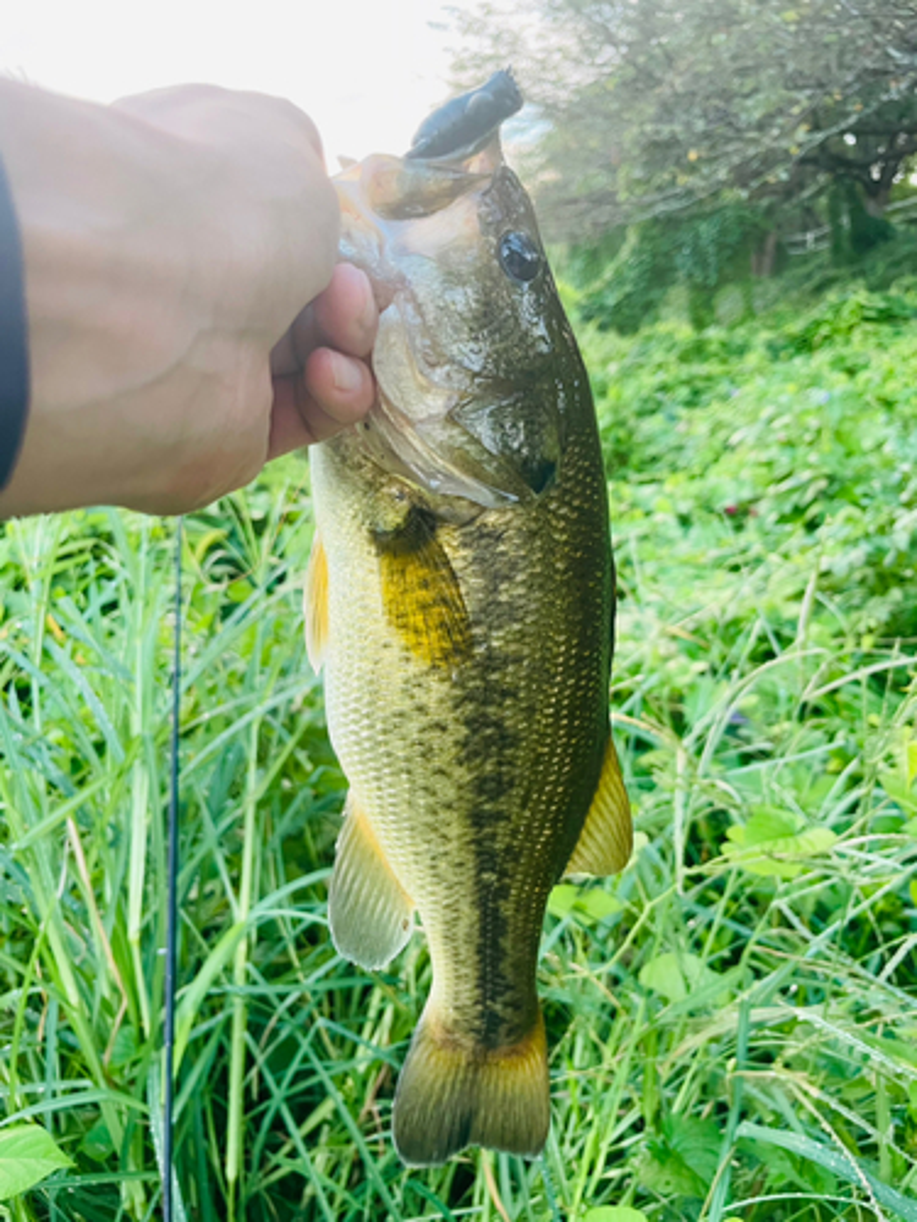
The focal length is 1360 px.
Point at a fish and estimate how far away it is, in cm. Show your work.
Pixel: (468, 624)
Edge pixels: (453, 103), (475, 1145)
Span in the image = √((475 - 453)² + (1145 - 103)²) = 1042 px
True span ≈ 31.3 cm
Distance from the camera = focal length · true span / span in the image = 1360 · 31.3 / 1042 = 40.9 cm
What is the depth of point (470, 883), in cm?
43.4
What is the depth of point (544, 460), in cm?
39.8
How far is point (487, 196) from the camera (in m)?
0.390
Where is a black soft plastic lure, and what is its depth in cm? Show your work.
Pixel: (468, 120)
Edge pixels: (409, 157), (517, 86)
Span in the image = √((517 - 409)² + (157 - 86)²) = 129 px
True span ≈ 3.5 cm
Distance from the camera = focal length · true span / span in the image = 1360 · 3.5 / 129 = 36.9 cm
